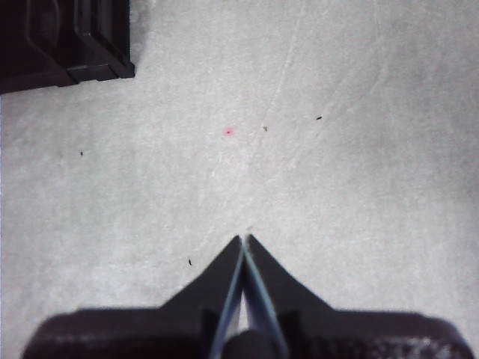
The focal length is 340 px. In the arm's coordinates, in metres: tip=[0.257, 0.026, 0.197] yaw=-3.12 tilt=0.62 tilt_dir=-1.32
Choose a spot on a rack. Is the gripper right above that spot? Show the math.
Rack: at (60, 37)
Where the gripper would land: (276, 251)
Offset right in the image ≈ -0.231 m
Offset up in the image ≈ 0.229 m
Image right, in the arm's axes = (cos(yaw), sin(yaw)) = (cos(-3.12), sin(-3.12)) = (-1.000, -0.022)
Image up, in the arm's axes = (-sin(yaw), cos(yaw)) = (0.022, -1.000)
Move = offset right * image right + offset up * image up = -0.231 * (-1.000, -0.022) + 0.229 * (0.022, -1.000) = (0.236, -0.224) m
New position = tip + move = (0.257, 0.026) + (0.236, -0.224) = (0.493, -0.198) m
Length of the move = sqrt(0.236^2 + (-0.224)^2) = 0.325 m
Lined up (within 0.02 m)? 0.325 >= 0.02, so no
